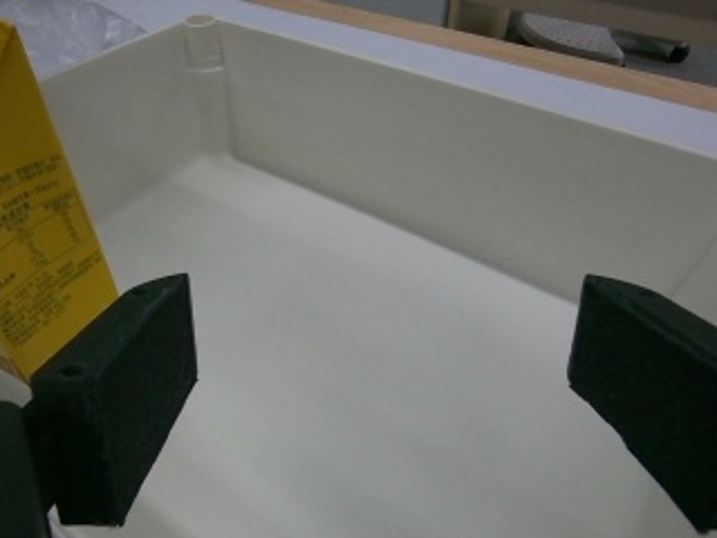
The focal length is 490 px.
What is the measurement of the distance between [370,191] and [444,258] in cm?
5.3

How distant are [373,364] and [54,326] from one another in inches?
4.54

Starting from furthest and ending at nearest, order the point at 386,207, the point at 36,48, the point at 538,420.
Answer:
the point at 36,48 > the point at 386,207 > the point at 538,420

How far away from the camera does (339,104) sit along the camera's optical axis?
0.24 meters

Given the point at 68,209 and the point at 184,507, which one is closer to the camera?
the point at 68,209

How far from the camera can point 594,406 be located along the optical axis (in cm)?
9.7

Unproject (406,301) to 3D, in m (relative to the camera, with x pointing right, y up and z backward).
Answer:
(0.022, -0.015, -0.224)

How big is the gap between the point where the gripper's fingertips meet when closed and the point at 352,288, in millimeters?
118

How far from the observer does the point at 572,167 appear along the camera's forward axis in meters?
0.20

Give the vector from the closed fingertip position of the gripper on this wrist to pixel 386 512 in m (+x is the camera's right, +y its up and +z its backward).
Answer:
(0.005, -0.074, -0.047)

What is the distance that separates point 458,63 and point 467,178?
22.3 centimetres

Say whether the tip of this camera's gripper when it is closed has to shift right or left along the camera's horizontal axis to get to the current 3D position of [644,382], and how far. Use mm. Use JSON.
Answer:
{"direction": "right", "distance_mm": 44}

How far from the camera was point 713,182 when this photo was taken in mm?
176

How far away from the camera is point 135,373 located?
0.237 feet

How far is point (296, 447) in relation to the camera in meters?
0.18

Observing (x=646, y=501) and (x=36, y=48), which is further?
(x=36, y=48)

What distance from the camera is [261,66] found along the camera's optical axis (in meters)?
0.26

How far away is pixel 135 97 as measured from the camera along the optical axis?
0.25m

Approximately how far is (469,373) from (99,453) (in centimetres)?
15.8

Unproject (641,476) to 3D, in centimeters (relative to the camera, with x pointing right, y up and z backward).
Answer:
(9.7, -7.1, -16.9)

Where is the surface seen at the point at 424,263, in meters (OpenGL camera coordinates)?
(0.032, 0.003, -0.242)

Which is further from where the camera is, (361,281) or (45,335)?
(361,281)

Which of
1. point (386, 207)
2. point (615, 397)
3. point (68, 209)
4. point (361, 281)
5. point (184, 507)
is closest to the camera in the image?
point (615, 397)

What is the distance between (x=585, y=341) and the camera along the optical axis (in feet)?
0.33

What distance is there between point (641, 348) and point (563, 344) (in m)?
0.13

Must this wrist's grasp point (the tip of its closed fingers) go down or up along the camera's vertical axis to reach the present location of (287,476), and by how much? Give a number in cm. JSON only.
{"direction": "down", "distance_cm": 6.5}
